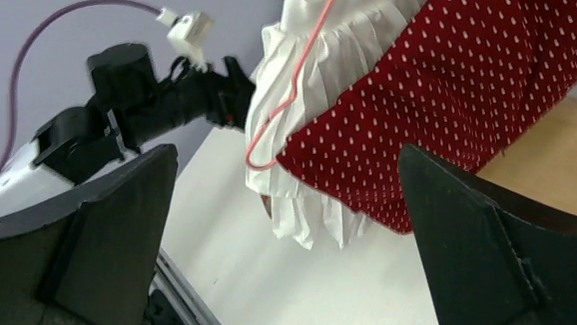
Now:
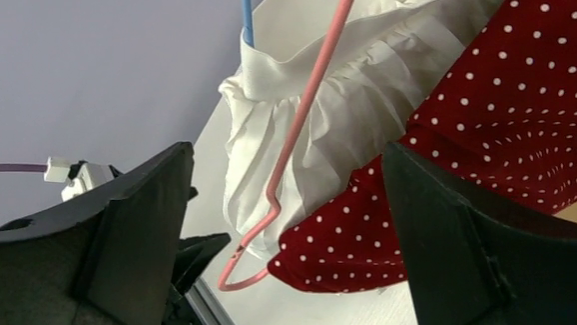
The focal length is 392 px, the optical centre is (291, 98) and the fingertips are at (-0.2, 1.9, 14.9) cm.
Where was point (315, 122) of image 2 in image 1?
[321, 50]
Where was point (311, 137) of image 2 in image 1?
[317, 59]
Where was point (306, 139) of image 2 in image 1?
[314, 60]
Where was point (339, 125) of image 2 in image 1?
[333, 58]
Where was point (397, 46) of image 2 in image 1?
[370, 16]
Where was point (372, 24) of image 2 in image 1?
out of view
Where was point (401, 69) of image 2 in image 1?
[372, 33]
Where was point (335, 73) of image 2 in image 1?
[334, 27]
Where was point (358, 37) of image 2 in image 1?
[349, 4]
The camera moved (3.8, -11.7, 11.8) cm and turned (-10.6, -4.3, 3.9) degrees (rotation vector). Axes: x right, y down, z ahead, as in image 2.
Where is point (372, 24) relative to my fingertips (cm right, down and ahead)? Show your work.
Match in image 1: out of view, so can't triangulate
Depth by eye ≈ 17.1 cm
Right of the camera = (x − centre x) × depth ÷ focal length = (372 − 291) × 17.1 ÷ 392 = 3.5 cm
Down from the camera = (y − centre y) × depth ÷ focal length = (24 − 98) × 17.1 ÷ 392 = -3.2 cm
Offset = (right, down, depth) − fingertips = (3.5, -3.2, 17.1) − (-0.2, 1.9, 14.9) = (3.7, -5.1, 2.2) cm
Between the fingers? no
